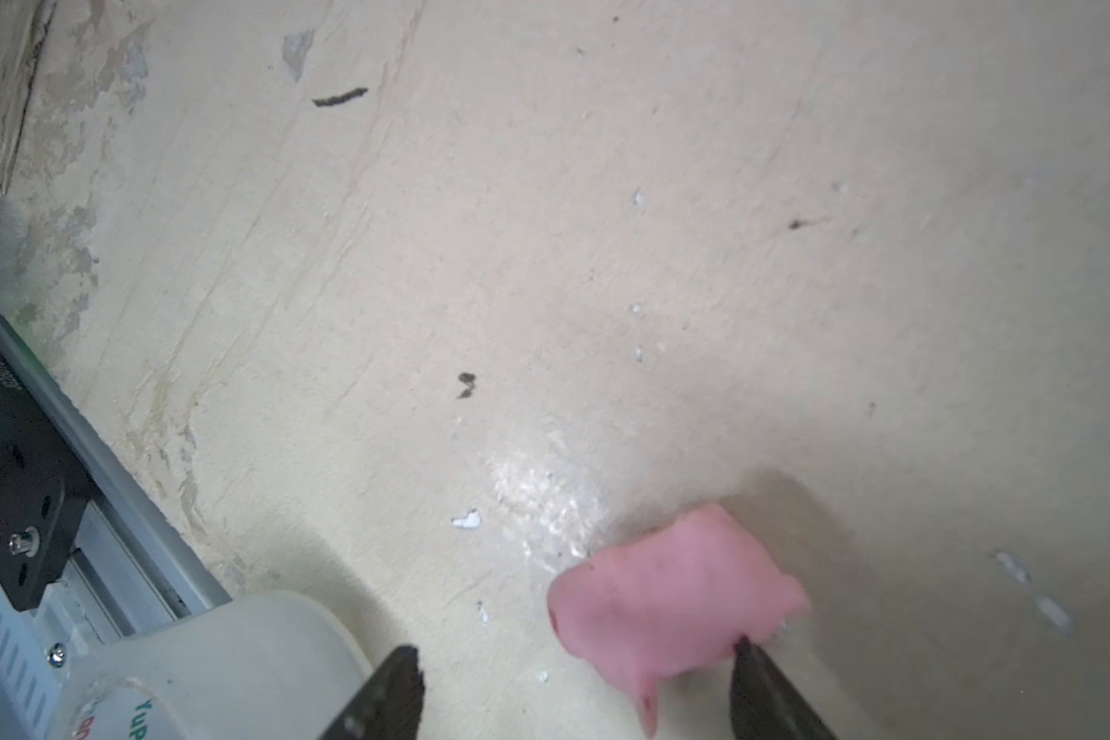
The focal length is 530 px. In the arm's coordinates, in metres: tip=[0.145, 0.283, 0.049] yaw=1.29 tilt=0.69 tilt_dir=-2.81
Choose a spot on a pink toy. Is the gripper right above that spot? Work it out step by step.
Pink toy: pixel (655, 611)
Spot straight below the gripper: (594, 659)
Gap right in the image ≈ 0.012 m
Gap up in the image ≈ 0.010 m
Image right, in the arm's axes = (cos(yaw), sin(yaw)) = (cos(1.29), sin(1.29)) = (0.277, 0.961)
Image up, in the arm's axes = (-sin(yaw), cos(yaw)) = (-0.961, 0.277)
Move = gap right × image right + gap up × image up = 0.012 × (0.277, 0.961) + 0.010 × (-0.961, 0.277) = (-0.006, 0.014) m
Goal = tip + move = (0.145, 0.283) + (-0.006, 0.014) = (0.139, 0.297) m
Length of the move = √((-0.006)² + 0.014²) = 0.015 m
Lined up (within 0.02 m)? 0.015 < 0.02, so yes
